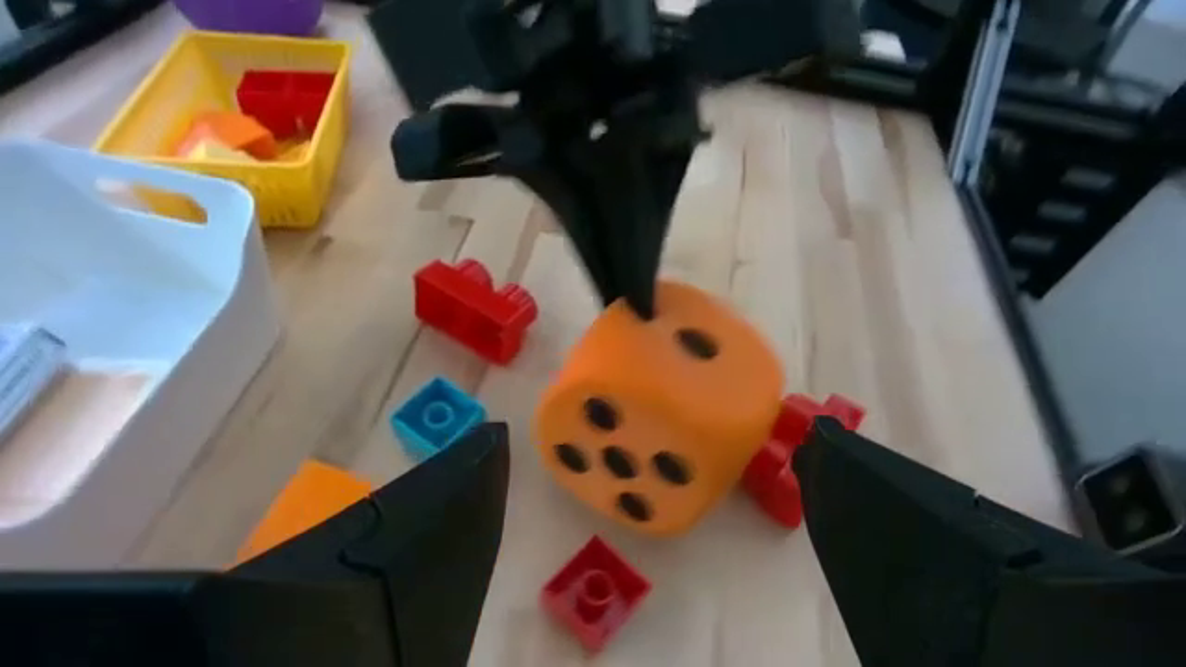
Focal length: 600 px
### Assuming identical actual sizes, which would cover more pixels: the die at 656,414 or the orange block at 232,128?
the die

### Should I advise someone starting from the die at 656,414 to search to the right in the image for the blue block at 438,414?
no

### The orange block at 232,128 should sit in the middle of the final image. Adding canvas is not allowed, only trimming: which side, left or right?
right

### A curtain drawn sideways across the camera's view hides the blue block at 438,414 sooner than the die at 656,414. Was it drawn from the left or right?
left

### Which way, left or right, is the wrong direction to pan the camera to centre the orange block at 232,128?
right

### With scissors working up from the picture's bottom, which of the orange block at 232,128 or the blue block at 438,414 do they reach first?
the blue block

